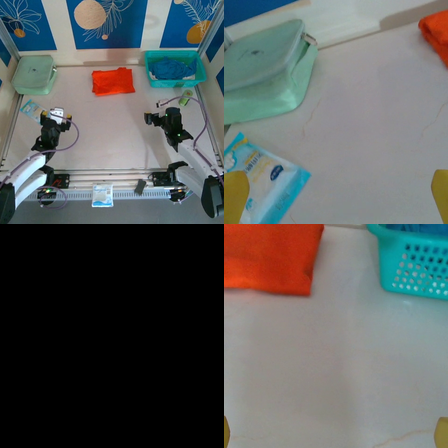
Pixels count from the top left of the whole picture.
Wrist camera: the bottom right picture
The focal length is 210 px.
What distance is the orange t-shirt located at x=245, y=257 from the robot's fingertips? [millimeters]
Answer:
327
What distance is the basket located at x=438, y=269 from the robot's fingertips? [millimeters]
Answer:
258
